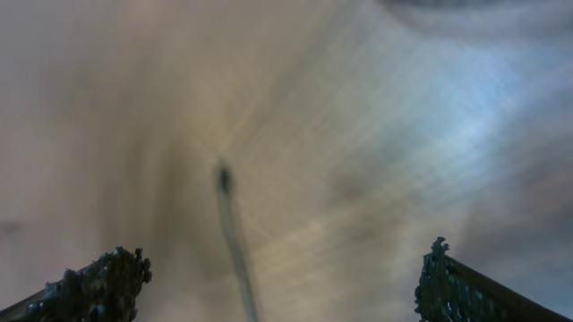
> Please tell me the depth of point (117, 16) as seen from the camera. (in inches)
15.1 inches
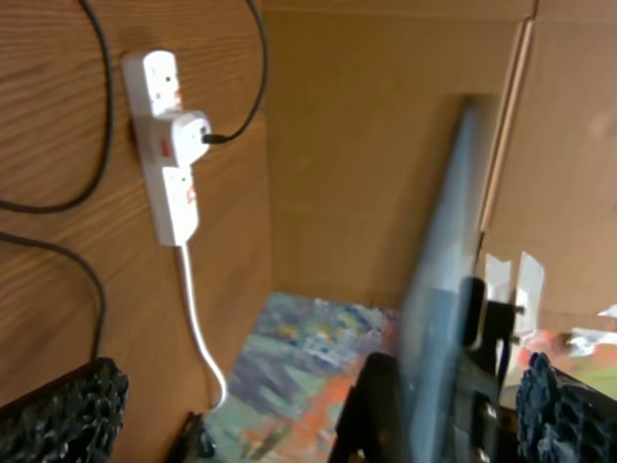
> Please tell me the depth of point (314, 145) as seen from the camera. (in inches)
32.3 inches
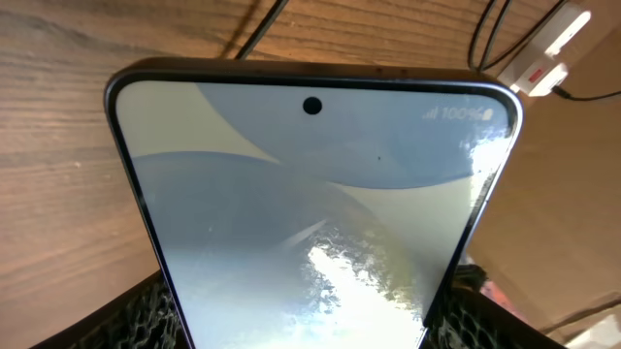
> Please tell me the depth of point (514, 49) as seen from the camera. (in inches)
16.0 inches
